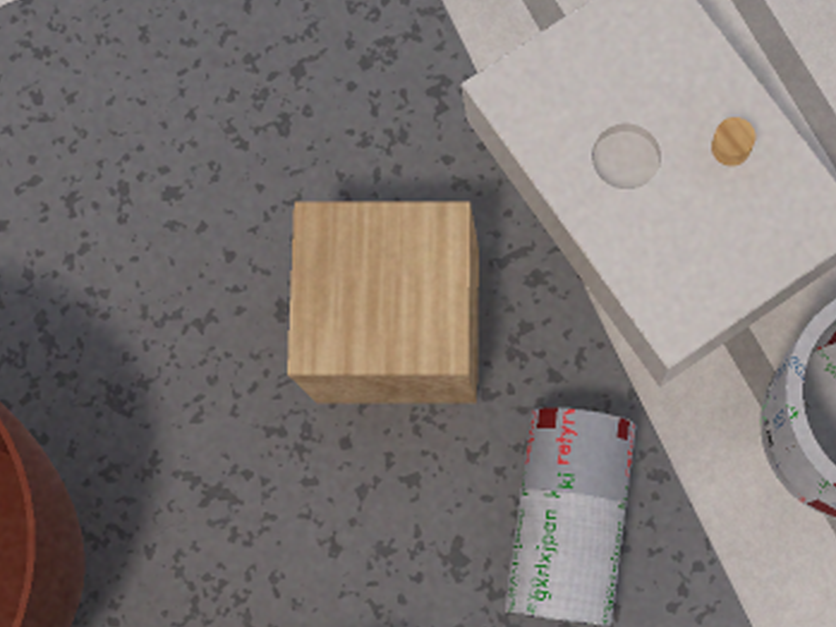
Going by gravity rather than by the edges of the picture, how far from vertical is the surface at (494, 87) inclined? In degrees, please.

90

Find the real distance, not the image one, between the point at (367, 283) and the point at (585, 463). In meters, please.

0.067

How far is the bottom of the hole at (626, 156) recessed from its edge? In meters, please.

0.006

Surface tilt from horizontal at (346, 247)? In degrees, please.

0

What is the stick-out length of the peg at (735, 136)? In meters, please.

0.008

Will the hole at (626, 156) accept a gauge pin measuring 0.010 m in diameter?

Yes

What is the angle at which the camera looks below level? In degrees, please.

76

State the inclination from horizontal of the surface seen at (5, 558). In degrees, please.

0

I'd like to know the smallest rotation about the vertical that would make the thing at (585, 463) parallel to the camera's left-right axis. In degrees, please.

81

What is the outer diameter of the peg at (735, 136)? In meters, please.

0.010

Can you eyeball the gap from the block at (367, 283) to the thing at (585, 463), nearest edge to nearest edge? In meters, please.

0.015

